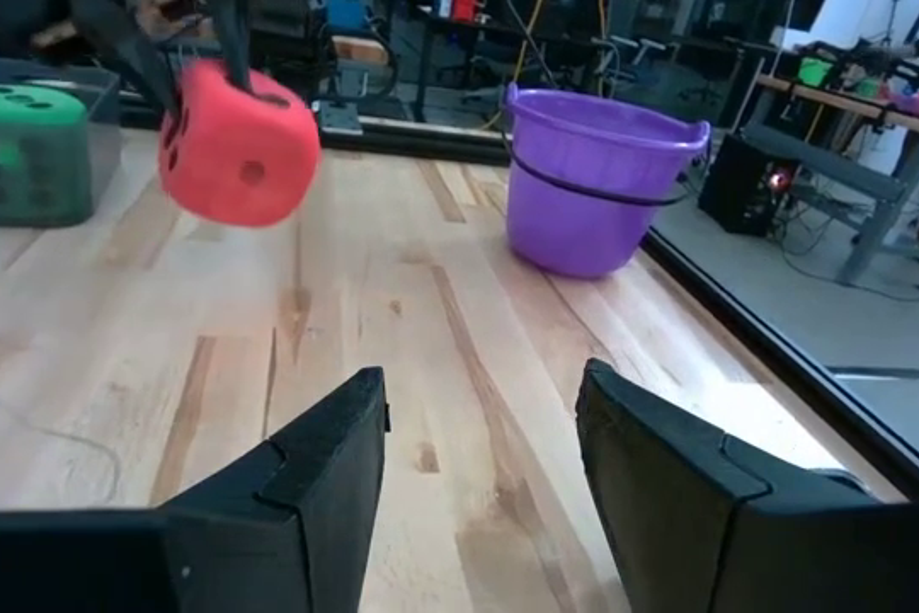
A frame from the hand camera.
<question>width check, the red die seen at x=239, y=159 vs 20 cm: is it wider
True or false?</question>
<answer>False</answer>
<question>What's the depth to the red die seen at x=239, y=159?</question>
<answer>~32.9 cm</answer>
